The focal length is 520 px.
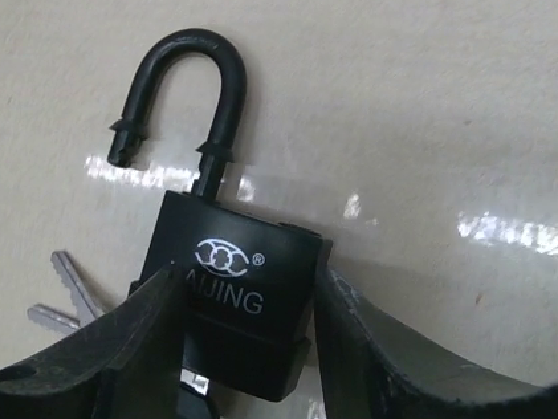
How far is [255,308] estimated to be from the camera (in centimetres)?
15.0

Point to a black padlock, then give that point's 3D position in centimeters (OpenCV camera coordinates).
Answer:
(239,277), at (-1.2, 2.0, 15.1)

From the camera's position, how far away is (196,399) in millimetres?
156

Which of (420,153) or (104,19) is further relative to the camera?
(104,19)

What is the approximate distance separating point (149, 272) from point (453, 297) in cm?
9.3

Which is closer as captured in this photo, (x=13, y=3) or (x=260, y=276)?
(x=260, y=276)

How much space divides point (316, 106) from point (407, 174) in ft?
0.117

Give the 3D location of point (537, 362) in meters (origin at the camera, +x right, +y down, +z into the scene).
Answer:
(0.076, 0.045, 0.155)

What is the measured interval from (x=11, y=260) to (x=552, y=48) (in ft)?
0.646

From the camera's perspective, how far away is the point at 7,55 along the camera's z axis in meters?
0.193

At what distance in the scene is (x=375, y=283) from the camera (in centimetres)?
16.5

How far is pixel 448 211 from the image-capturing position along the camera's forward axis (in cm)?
16.0

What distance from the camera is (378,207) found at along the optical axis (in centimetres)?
16.4

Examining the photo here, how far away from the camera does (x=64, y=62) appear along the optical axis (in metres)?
0.188

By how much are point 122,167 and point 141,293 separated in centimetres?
7.6

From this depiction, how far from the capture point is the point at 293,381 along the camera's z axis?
158 millimetres

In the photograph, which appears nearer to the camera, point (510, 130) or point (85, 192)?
point (510, 130)

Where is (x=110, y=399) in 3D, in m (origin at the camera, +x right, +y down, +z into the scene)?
(-0.023, 0.026, 0.071)
